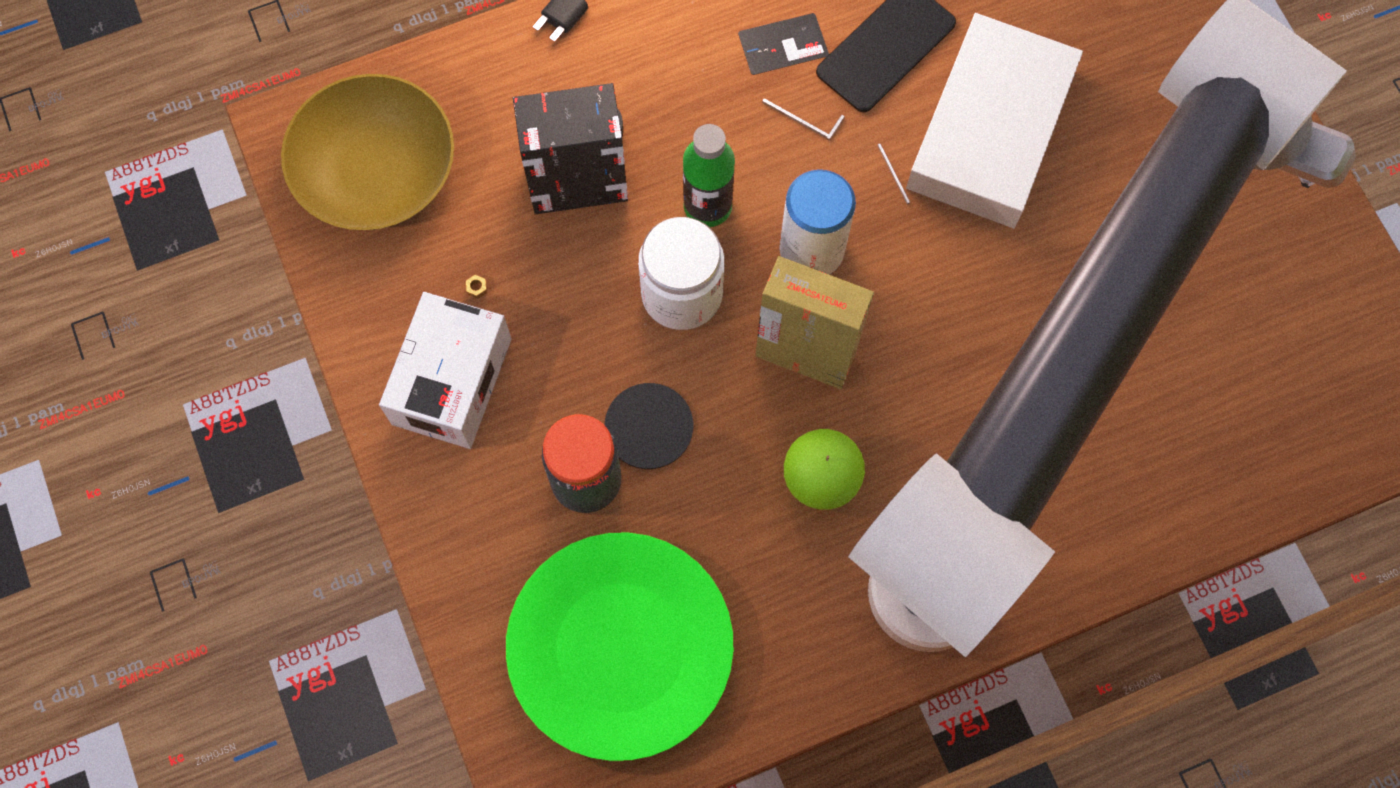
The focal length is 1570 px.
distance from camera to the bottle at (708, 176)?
Approx. 149 centimetres
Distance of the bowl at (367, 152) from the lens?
Approx. 162 centimetres
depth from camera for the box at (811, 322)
Approx. 141 centimetres
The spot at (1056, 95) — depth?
Approx. 160 centimetres
